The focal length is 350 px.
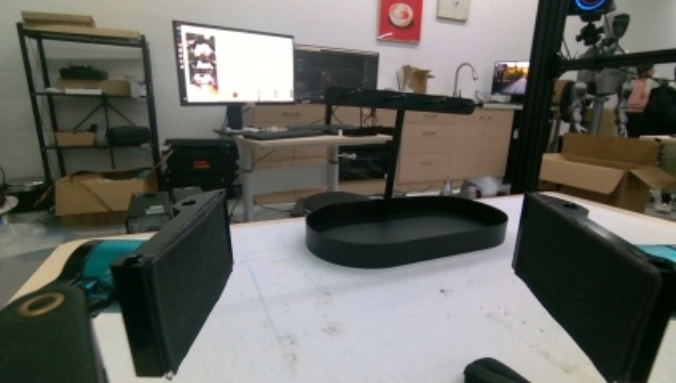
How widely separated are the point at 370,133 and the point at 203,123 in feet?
5.48

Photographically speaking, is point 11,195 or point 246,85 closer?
point 246,85

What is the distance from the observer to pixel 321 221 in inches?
19.54

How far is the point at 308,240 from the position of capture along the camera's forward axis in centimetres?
42.2

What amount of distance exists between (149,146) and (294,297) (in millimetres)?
2923

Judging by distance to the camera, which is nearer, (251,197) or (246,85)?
(246,85)

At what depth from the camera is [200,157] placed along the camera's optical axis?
268.9 centimetres

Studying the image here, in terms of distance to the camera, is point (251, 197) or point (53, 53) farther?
point (53, 53)

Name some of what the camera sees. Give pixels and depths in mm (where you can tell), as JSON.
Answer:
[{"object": "tray", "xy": [407, 230], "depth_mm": 504}, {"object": "bow tie", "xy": [491, 372]}]

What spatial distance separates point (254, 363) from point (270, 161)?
2426 millimetres

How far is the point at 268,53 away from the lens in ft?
5.76

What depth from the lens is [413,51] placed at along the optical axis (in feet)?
11.33

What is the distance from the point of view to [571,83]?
129.39 inches

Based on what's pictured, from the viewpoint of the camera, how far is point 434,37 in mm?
3491

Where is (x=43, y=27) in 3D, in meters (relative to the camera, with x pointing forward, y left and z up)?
(2.173, 1.859, 1.033)

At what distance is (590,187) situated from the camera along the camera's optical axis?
6.059 ft

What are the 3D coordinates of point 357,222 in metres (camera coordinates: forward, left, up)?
(0.526, -0.030, -0.047)

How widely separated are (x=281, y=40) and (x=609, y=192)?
1860 mm
